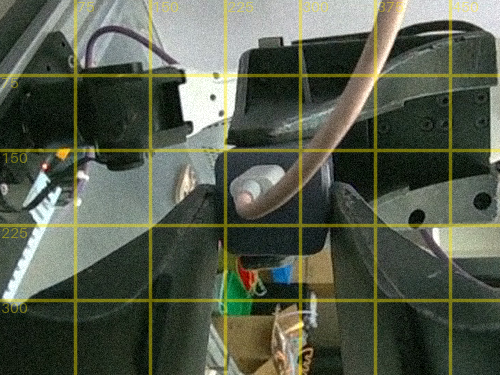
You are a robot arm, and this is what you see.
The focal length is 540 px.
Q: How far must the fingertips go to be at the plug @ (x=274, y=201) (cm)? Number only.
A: 1.6
